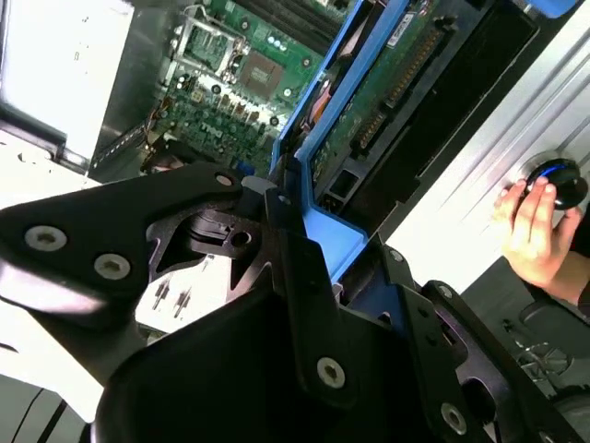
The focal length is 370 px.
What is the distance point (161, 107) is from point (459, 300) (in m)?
0.397

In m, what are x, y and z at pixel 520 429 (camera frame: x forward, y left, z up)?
(0.083, -0.052, -0.048)

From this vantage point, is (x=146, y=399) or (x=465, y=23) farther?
(x=465, y=23)

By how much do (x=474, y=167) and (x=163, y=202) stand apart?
0.477 meters

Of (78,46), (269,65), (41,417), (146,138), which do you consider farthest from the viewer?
(41,417)

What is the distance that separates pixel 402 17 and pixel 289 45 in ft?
0.958

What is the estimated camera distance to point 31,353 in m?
0.068

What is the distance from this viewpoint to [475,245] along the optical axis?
1.763 feet

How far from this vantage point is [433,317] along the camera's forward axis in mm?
98

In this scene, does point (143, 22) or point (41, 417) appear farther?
point (41, 417)

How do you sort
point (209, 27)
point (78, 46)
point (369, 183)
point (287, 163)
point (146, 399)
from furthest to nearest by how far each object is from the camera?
1. point (209, 27)
2. point (78, 46)
3. point (287, 163)
4. point (369, 183)
5. point (146, 399)

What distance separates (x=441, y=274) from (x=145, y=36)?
50.1 centimetres

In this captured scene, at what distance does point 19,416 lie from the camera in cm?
109.3

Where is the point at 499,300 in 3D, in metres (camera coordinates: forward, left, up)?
(1.633, -0.927, -0.364)

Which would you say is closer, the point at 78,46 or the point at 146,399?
the point at 146,399

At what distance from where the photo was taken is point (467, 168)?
1.570ft

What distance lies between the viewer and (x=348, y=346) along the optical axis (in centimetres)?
7.3

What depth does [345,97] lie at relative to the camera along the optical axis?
143 mm

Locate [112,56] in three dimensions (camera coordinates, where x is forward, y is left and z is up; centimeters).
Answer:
(26.6, 13.3, 12.0)

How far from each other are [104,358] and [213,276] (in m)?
0.518

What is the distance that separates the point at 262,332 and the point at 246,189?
0.186 ft

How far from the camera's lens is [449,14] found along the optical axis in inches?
4.13

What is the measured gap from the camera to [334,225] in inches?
5.02
